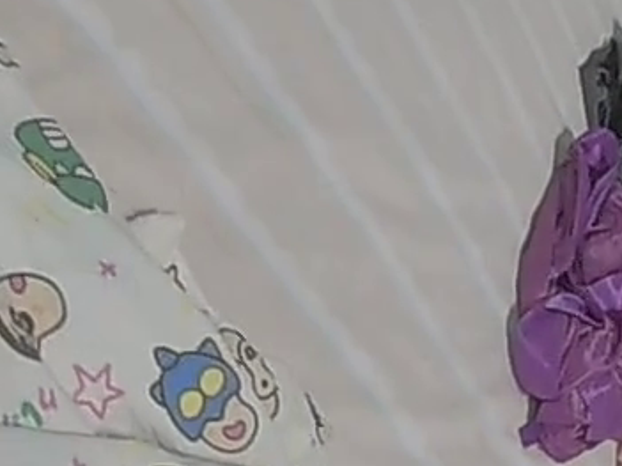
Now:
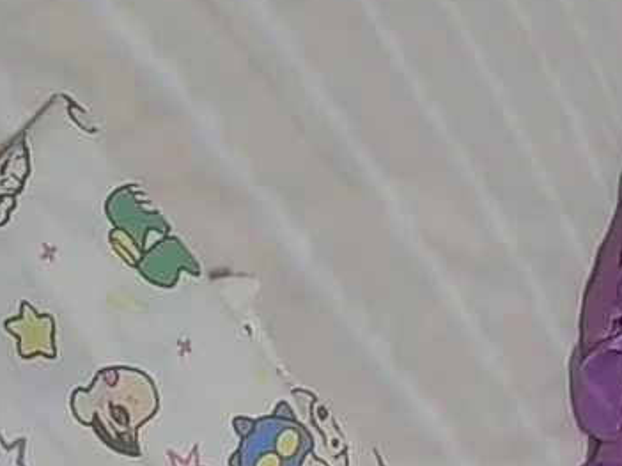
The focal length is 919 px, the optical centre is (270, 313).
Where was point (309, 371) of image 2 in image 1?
[236, 312]
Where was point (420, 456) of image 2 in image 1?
[355, 406]
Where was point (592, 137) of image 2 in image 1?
[527, 103]
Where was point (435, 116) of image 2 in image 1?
[363, 72]
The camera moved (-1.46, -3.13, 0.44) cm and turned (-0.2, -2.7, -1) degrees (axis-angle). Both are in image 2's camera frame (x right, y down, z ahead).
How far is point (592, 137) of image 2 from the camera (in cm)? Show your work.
Same point in image 1: (527, 103)
Lens distortion: too large to triangulate
Estimated depth ≈ 74.4 cm
